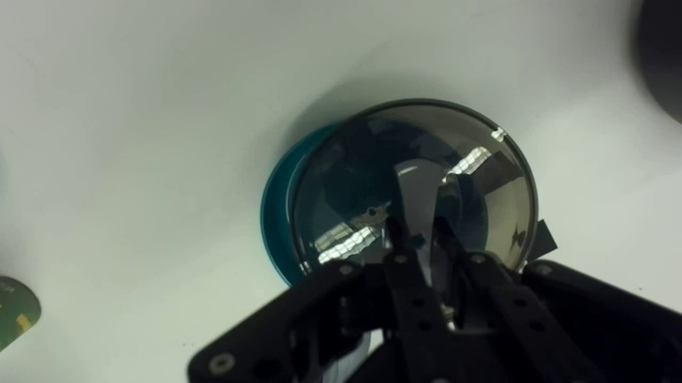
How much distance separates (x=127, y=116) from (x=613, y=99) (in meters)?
0.250

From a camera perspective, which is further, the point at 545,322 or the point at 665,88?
the point at 665,88

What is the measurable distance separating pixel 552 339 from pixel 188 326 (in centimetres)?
24.5

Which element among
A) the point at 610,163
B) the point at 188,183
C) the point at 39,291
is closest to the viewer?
the point at 610,163

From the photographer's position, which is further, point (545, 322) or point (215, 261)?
point (215, 261)

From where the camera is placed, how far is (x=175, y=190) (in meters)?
0.231

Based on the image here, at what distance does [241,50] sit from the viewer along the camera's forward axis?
0.197 metres

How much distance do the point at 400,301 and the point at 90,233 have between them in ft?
0.753

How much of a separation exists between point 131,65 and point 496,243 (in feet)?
0.688

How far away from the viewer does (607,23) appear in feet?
0.578

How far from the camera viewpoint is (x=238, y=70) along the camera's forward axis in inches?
7.91

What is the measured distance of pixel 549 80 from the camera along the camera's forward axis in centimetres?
18.8

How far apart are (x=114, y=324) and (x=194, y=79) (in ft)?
0.611

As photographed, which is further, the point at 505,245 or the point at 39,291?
the point at 39,291

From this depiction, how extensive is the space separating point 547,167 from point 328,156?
11.4 cm

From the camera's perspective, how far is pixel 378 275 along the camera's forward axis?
0.127 meters

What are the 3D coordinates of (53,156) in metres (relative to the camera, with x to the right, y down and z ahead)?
(-0.170, -0.021, 0.230)

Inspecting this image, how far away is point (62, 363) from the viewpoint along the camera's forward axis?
0.295 meters

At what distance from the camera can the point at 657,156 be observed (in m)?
0.195

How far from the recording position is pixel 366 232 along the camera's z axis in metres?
0.190

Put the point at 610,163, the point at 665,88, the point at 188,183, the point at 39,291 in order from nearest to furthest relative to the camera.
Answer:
1. the point at 665,88
2. the point at 610,163
3. the point at 188,183
4. the point at 39,291

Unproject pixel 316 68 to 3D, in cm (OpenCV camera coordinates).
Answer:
(-1.3, -6.3, 19.7)

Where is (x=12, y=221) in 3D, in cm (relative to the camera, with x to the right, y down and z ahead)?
(-21.2, 1.8, 25.1)
